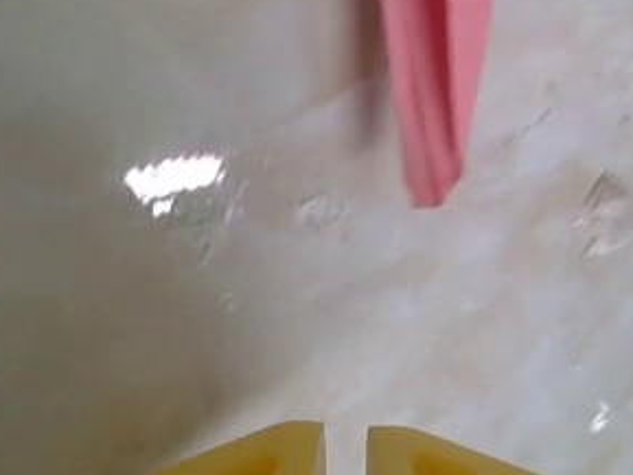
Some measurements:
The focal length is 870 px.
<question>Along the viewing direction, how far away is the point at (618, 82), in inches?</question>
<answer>I'd say 5.2 inches.</answer>
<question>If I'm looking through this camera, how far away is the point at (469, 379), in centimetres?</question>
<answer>The camera is 13.4 centimetres from the point at (469, 379).</answer>
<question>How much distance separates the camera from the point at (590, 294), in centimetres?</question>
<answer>Close to 14.9 centimetres.</answer>
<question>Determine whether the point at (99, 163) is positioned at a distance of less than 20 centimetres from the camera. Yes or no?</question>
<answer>yes</answer>
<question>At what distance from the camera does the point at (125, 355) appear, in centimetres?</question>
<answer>It's 9.3 centimetres away.</answer>
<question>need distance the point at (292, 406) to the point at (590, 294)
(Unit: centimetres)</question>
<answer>Best guess: 6.4 centimetres.</answer>
